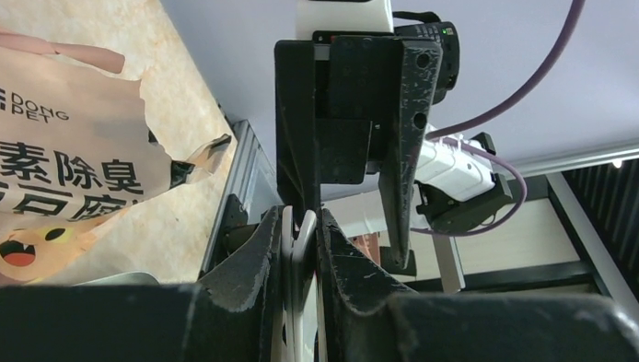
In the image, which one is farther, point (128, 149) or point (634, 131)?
point (634, 131)

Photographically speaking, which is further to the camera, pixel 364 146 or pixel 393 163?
pixel 364 146

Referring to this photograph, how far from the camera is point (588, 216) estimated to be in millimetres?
4264

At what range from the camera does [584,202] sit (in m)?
4.344

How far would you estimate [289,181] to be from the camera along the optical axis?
10.17 inches

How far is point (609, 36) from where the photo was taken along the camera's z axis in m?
0.707

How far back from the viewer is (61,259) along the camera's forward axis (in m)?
0.270

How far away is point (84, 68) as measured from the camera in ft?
0.755

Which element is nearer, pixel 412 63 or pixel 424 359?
pixel 424 359

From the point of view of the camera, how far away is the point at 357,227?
59.2 centimetres

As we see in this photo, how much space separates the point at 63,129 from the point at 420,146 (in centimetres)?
19.3

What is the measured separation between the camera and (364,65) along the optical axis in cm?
23.4

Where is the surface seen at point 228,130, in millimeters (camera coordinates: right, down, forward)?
(-186, -103, 799)

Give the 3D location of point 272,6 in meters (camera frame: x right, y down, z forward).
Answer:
(-0.087, -0.318, 0.708)

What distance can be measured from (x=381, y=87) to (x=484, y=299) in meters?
0.220

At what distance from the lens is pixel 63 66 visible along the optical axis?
21.6 centimetres

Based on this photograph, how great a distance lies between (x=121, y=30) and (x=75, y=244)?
1.181 feet

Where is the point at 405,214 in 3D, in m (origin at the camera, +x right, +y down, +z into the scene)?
(0.046, 0.017, 0.216)

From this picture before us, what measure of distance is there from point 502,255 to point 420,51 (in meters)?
4.500

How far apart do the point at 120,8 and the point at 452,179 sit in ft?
1.621

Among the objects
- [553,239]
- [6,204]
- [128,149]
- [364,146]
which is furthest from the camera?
[553,239]

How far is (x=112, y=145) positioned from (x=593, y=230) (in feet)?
16.081

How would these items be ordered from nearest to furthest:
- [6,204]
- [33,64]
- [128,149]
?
[6,204], [33,64], [128,149]
